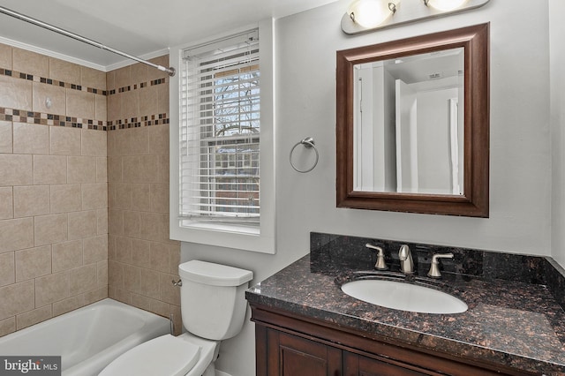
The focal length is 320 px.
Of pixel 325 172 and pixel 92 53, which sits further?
pixel 92 53

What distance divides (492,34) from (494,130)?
389 millimetres

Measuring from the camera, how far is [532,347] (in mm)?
807

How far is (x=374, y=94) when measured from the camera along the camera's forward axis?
1511mm

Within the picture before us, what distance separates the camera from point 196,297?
75.8 inches

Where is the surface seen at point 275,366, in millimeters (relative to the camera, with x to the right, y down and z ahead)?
(-24, 652, 1160)

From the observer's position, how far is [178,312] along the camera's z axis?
2330 mm

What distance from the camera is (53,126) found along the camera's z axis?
92.7 inches

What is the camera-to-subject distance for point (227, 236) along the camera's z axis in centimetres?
202

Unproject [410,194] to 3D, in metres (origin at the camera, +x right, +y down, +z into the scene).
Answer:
(0.57, 0.03, 1.42)

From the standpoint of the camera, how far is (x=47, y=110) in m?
2.32

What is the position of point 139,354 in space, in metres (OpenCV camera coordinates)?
(-0.77, 0.89, 1.70)

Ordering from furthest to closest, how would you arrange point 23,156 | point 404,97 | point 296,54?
point 23,156
point 296,54
point 404,97

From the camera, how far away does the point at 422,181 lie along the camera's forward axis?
4.60 feet

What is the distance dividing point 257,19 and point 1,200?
203cm

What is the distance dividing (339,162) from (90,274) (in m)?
2.29

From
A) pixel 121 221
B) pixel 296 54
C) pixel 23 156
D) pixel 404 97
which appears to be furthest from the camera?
pixel 121 221

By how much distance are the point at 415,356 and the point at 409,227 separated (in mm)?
670

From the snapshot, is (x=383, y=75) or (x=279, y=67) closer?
(x=383, y=75)

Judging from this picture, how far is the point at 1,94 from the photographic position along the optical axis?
2.08 meters

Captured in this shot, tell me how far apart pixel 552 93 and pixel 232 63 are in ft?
5.39

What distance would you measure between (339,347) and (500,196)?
893mm

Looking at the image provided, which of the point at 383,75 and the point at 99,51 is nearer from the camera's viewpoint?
the point at 383,75
